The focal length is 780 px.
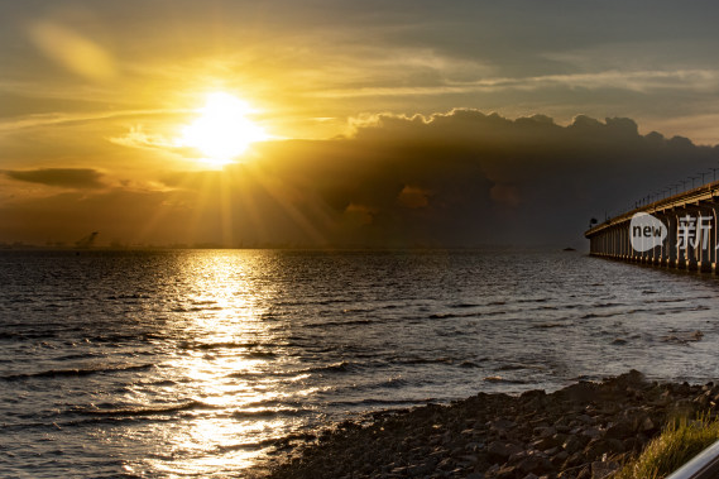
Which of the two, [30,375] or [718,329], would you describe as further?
[718,329]

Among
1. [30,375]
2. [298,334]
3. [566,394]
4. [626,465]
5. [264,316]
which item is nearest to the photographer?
[626,465]

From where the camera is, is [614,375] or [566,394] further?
[614,375]

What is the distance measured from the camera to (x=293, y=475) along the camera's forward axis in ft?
50.2

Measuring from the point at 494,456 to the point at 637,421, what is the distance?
9.76 feet

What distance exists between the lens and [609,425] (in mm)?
15168

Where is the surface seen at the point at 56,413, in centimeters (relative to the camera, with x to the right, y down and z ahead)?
(-890, 513, 2363)

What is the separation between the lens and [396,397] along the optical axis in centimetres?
2402

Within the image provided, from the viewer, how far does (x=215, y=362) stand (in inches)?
1374

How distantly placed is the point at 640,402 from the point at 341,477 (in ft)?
28.4

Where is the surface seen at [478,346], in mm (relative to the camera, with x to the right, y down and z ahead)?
(5423, 4902, 35482)

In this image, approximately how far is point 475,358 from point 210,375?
10.6 metres

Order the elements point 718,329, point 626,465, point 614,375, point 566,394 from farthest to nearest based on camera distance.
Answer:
point 718,329, point 614,375, point 566,394, point 626,465

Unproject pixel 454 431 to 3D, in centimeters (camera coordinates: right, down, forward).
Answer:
(210, 424, 1721)

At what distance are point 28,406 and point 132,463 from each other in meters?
9.19

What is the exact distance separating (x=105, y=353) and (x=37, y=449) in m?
20.3

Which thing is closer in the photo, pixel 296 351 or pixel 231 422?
pixel 231 422

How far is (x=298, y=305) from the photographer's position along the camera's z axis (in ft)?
225

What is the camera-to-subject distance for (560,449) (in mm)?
14015

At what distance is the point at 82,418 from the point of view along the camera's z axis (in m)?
22.7

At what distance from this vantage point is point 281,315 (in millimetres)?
58706

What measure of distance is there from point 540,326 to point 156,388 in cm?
2308

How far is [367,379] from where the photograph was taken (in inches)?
1090
